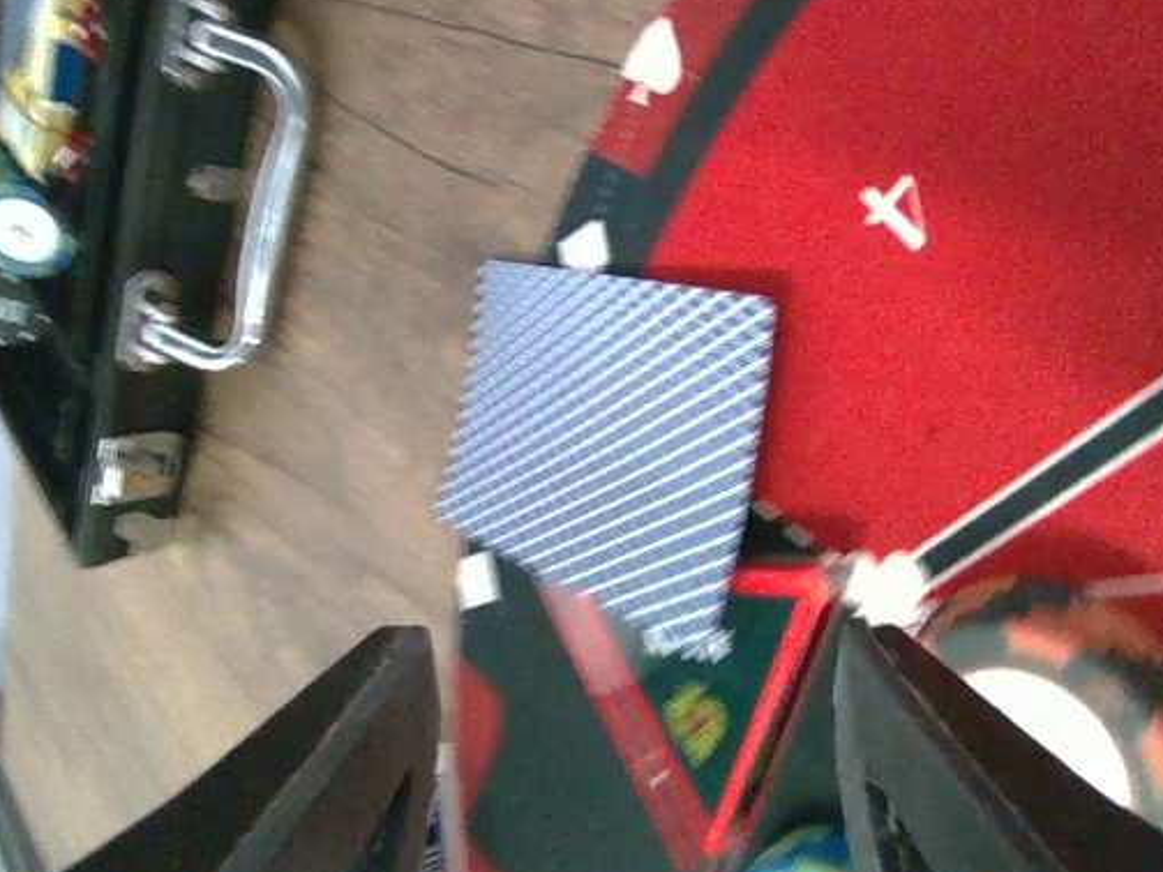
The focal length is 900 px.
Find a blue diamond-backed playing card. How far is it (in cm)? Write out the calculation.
Pixel: (612, 404)
Endpoints: (578, 591), (634, 280)
Size in pixels = sqrt((634 - 578)^2 + (591 - 280)^2) = 316 px
Physical size ≈ 6.1 cm
Depth = focal length * physical size / size in pixels = 900 * 6.1 / 316 = 17.4 cm
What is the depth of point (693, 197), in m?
0.168
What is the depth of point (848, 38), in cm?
14.5
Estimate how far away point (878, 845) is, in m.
0.084
